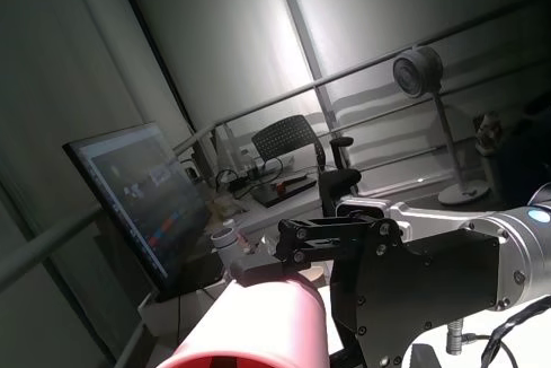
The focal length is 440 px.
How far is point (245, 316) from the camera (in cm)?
15.5
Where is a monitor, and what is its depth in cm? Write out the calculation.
Pixel: (130, 168)
Edge pixels: (108, 134), (187, 254)
Size in the image = sqrt((187 - 108)^2 + (254 - 134)^2) = 144 px
True size: about 35.8 cm
Depth = focal length * true size / size in the image = 440 * 35.8 / 144 = 109.4 cm
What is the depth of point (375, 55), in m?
2.995
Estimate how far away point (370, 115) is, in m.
3.177
